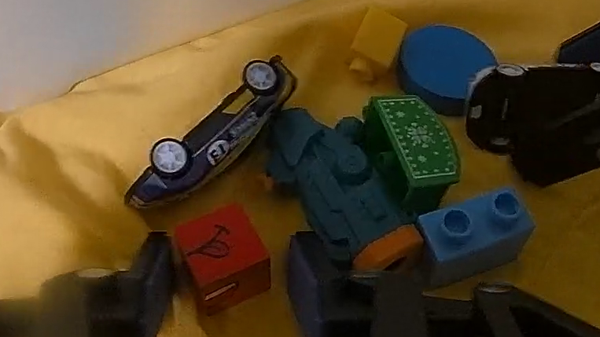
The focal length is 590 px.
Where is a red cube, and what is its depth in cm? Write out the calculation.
Location: (221, 256)
Edges: (203, 215), (242, 302)
Size in the image = sqrt((242 - 203)^2 + (302 - 215)^2) = 95 px
Physical size: about 2.6 cm
Depth = focal length * physical size / size in the image = 590 * 2.6 / 95 = 16.1 cm
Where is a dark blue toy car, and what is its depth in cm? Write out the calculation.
Location: (215, 135)
Edges: (132, 206), (290, 70)
Size in the image = sqrt((290 - 132)^2 + (206 - 70)^2) = 208 px
Physical size: about 6.4 cm
Depth = focal length * physical size / size in the image = 590 * 6.4 / 208 = 18.2 cm
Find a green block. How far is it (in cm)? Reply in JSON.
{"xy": [414, 139], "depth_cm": 16.7}
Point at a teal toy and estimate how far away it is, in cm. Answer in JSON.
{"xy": [331, 177], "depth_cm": 16.5}
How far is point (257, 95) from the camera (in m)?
0.176
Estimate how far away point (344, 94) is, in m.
0.206
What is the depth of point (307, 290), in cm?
11.6
